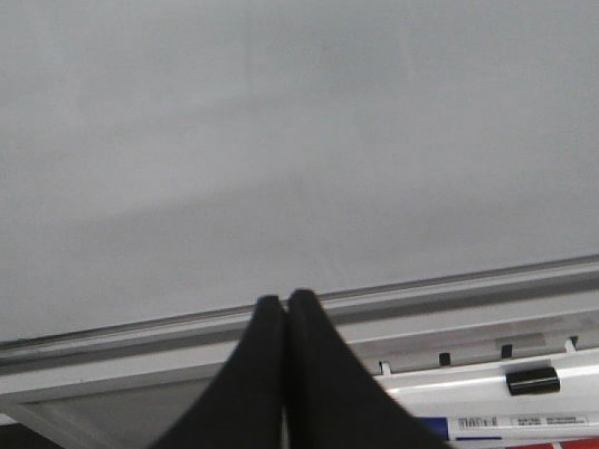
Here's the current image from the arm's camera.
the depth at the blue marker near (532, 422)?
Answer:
13.6in
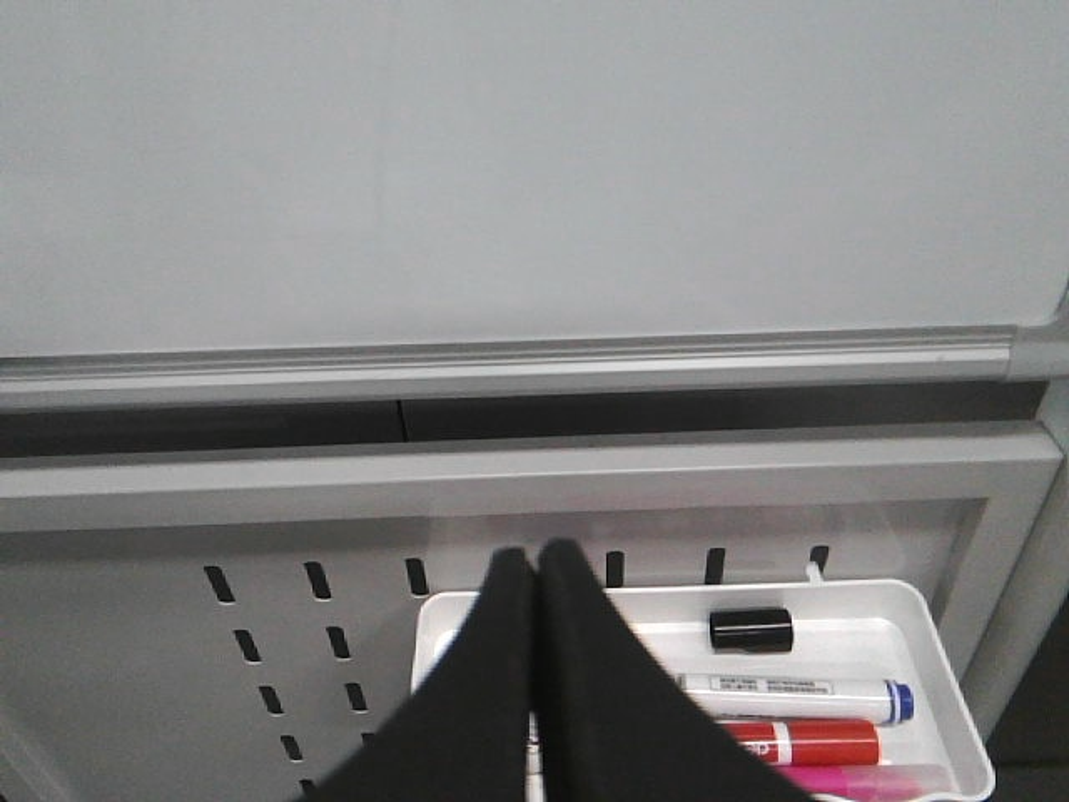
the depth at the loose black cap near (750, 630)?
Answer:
12.6in
